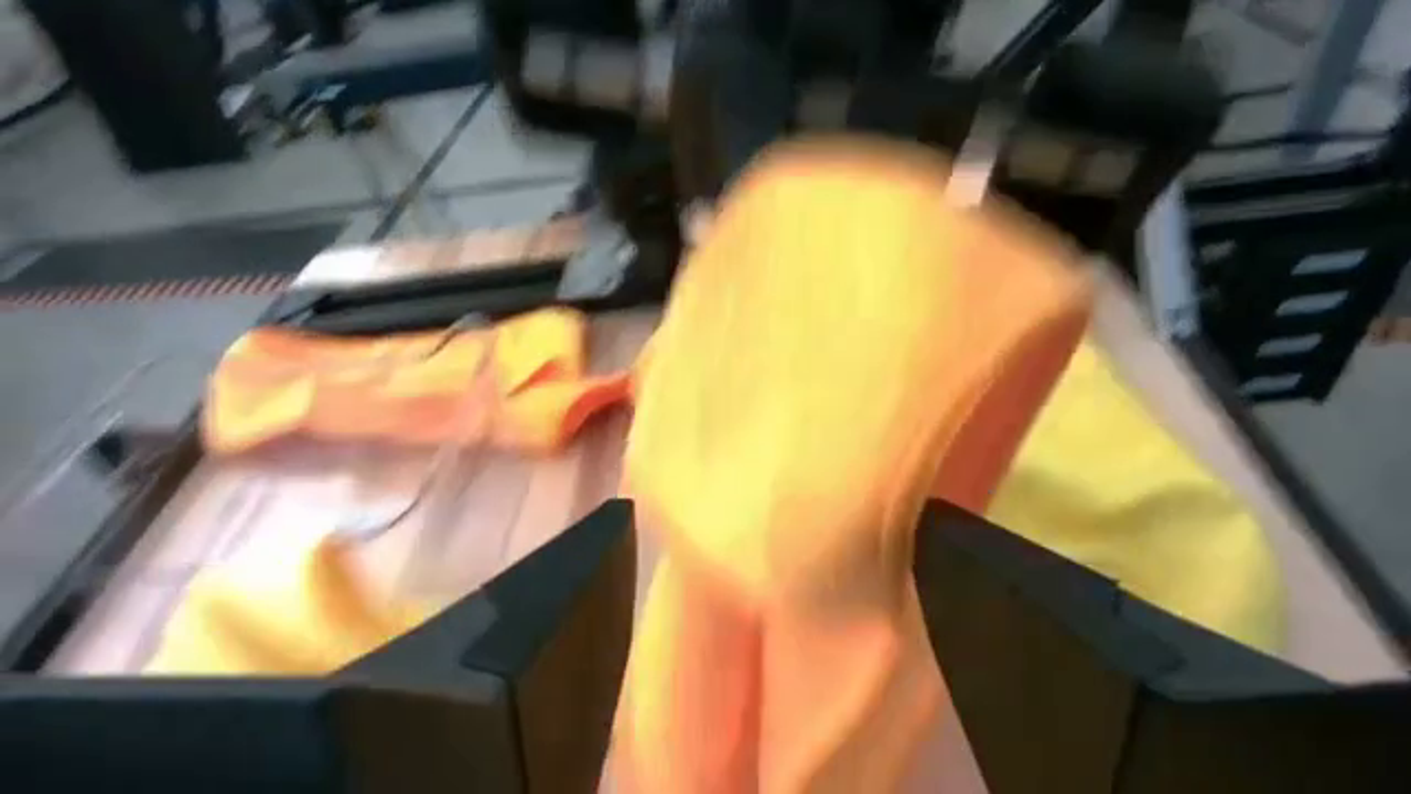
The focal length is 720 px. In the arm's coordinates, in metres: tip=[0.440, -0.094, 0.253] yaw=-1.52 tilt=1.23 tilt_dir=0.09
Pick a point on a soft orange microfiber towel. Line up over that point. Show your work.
Soft orange microfiber towel: at (869, 331)
Where the gripper would land: (777, 528)
Error right in the image ≈ 0.016 m
Error up in the image ≈ 0.016 m
Image right, in the arm's axes = (cos(yaw), sin(yaw)) = (cos(-1.52), sin(-1.52)) = (0.051, -0.999)
Image up, in the arm's axes = (-sin(yaw), cos(yaw)) = (0.999, 0.051)
Move = error right · image right + error up · image up = 0.016 · (0.051, -0.999) + 0.016 · (0.999, 0.051) = (0.017, -0.015) m
Target = tip + move = (0.440, -0.094) + (0.017, -0.015) = (0.457, -0.109) m
Distance to move = √(0.017² + (-0.015)²) = 0.023 m
Lined up before moving (within 0.02 m)? 0.023 ≥ 0.02, so no
